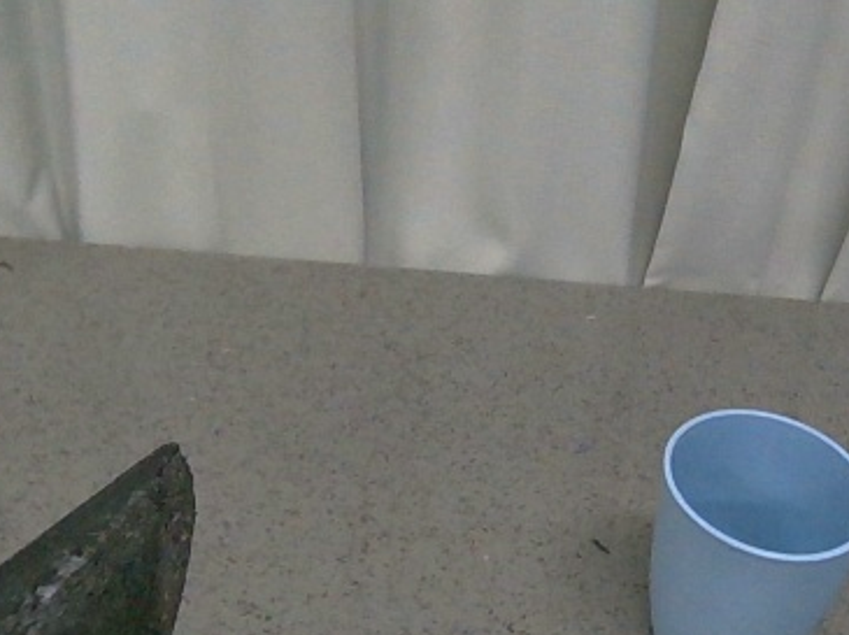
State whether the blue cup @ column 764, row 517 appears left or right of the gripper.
right
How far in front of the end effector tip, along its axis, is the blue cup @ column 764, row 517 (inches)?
8.8 inches
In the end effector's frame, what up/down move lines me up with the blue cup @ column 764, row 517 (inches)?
8.3 inches down
